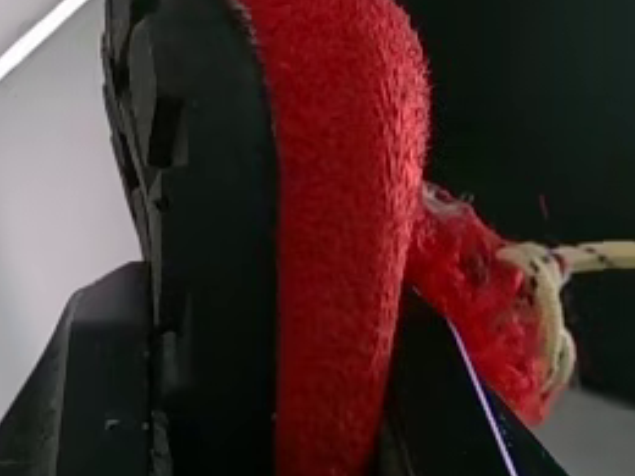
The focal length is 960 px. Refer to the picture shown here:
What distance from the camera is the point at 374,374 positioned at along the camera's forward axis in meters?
0.070

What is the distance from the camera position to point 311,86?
2.88 inches

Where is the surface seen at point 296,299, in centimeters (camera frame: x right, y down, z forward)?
(-0.2, 0.4, 6.9)

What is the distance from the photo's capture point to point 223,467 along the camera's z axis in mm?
68

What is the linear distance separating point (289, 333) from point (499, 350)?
0.041 metres

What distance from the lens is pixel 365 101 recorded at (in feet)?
0.237

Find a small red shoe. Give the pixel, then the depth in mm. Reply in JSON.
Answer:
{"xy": [340, 115], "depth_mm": 72}

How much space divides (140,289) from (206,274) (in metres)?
0.012

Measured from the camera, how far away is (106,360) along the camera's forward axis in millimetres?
70

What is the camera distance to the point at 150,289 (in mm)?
75

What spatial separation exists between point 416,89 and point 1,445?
0.133 ft

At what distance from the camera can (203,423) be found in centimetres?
6.8

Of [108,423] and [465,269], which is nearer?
[108,423]

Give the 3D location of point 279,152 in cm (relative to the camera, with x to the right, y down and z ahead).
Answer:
(-0.3, -0.6, 7.2)

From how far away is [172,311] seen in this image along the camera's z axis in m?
0.069

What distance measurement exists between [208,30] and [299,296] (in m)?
0.023
